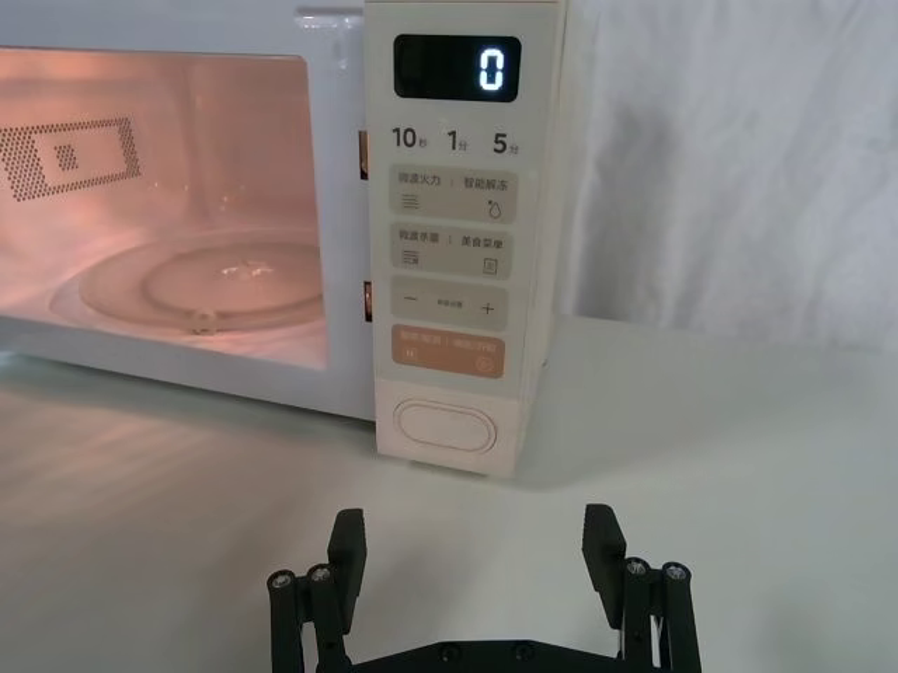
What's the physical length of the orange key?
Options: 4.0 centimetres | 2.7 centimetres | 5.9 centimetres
5.9 centimetres
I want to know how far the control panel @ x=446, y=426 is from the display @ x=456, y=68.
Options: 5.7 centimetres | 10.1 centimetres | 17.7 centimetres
17.7 centimetres
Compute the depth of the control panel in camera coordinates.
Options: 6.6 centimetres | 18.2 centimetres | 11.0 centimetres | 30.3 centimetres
30.3 centimetres
